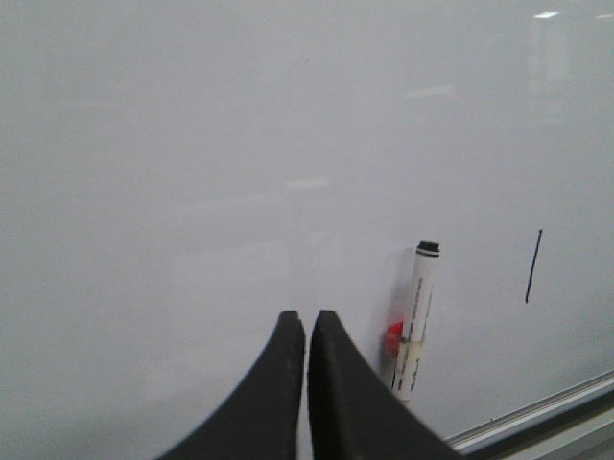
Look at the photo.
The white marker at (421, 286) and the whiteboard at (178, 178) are 17.0 centimetres apart.
